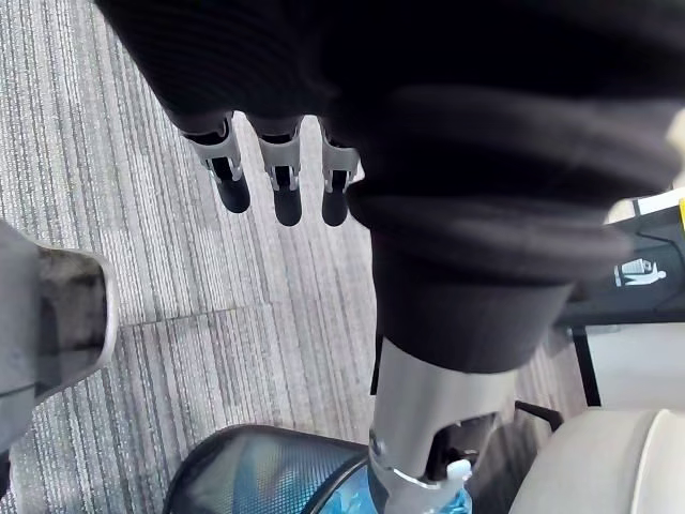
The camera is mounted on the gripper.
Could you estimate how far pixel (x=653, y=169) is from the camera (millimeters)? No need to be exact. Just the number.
63

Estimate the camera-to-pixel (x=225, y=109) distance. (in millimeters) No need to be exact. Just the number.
87

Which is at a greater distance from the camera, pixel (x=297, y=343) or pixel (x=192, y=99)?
pixel (x=297, y=343)

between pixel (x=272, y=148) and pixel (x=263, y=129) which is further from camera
pixel (x=272, y=148)

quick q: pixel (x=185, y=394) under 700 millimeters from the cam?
yes

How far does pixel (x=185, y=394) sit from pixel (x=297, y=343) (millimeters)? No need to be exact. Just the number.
212

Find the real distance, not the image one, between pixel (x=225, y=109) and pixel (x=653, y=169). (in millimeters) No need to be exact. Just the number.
99

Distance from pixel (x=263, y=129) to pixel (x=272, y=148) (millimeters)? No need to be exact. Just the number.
39

